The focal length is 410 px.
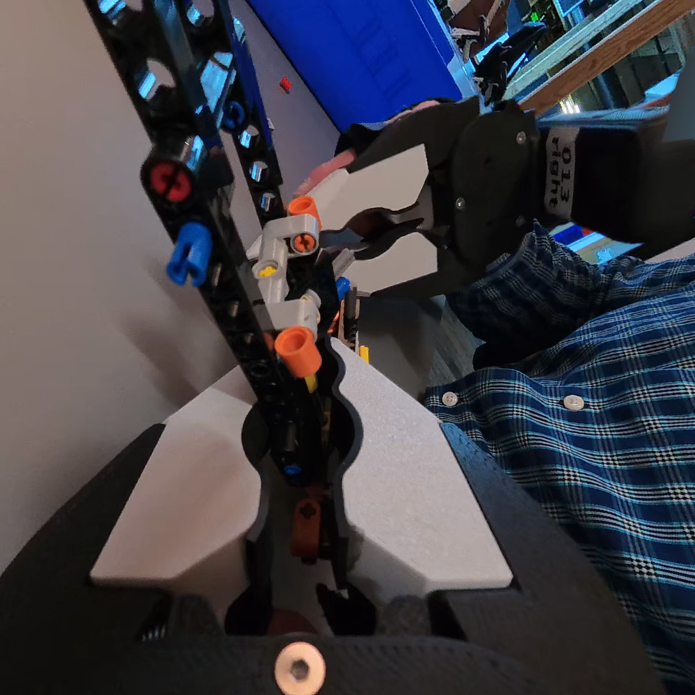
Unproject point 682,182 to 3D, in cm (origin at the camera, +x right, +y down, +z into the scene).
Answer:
(11.6, -5.6, 16.6)

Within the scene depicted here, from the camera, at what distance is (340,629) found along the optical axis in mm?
163

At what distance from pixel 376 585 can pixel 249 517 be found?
24 mm

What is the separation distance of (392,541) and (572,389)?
0.242m

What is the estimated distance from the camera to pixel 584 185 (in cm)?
20.0

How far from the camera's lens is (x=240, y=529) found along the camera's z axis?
6.5 centimetres

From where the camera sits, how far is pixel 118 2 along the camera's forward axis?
0.172 feet

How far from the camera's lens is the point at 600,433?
24.1cm

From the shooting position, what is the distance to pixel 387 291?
23.0 centimetres

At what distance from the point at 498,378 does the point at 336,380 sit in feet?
0.610

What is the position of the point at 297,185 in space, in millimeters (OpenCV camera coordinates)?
(-39, -116, 309)

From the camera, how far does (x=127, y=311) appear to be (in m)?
0.148

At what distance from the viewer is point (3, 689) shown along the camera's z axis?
42 millimetres

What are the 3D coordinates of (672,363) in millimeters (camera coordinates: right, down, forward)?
(182, 12, 257)

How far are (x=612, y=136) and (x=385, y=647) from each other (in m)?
0.196

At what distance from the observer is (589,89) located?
5.095m
